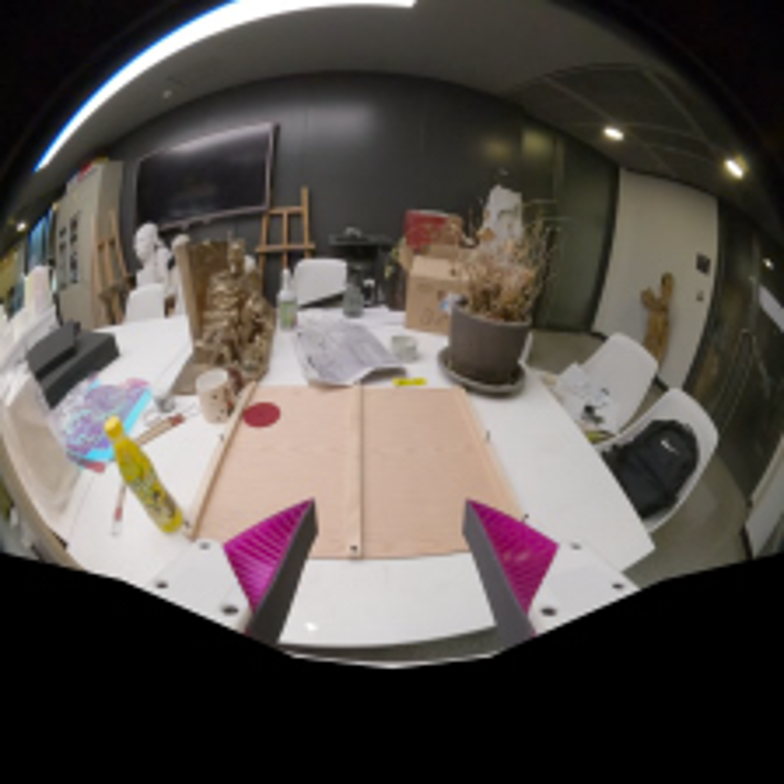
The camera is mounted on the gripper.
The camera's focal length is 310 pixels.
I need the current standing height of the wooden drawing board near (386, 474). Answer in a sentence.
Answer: It stands 0.7 inches high.
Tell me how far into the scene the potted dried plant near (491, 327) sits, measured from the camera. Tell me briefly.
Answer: Somewhere near 28.4 inches.
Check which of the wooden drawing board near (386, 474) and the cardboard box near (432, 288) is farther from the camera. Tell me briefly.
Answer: The cardboard box, by depth.
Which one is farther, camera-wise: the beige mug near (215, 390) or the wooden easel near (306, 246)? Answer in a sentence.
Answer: The farther one is the wooden easel.
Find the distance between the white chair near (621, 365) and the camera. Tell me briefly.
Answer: About 48.8 inches.
